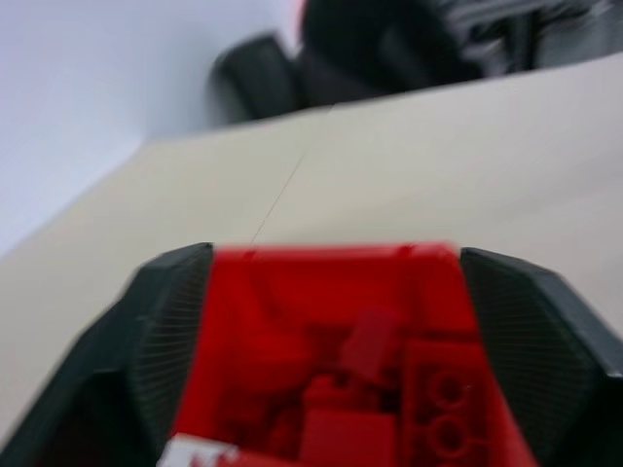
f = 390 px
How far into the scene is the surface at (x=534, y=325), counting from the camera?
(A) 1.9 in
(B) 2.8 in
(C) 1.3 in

B

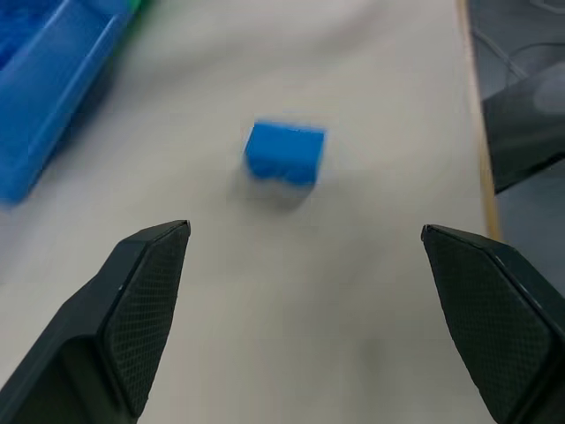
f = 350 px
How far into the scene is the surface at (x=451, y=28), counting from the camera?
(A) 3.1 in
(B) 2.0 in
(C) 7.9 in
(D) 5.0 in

C

